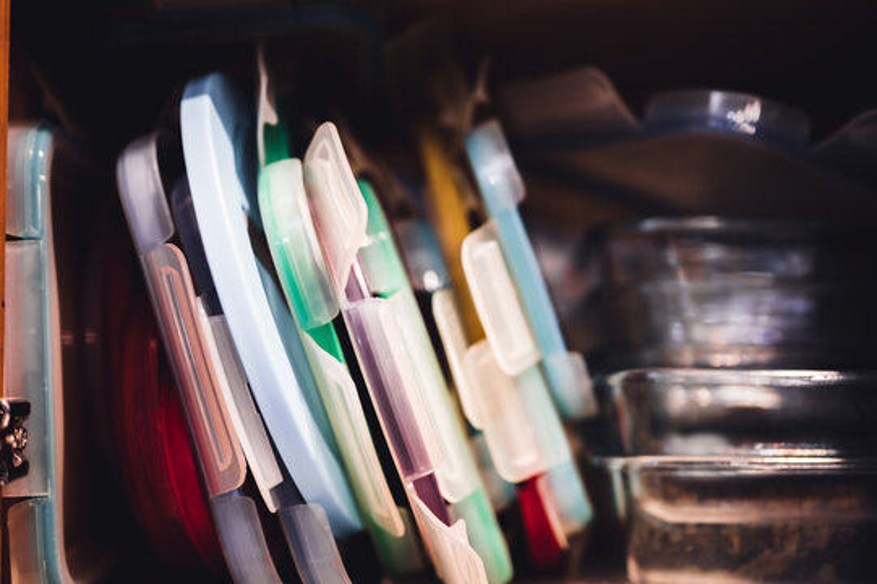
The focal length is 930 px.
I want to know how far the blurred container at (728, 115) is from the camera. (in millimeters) 408 mm
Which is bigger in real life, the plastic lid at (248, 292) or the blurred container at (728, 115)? the plastic lid
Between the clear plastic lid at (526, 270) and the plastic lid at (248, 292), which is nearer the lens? the plastic lid
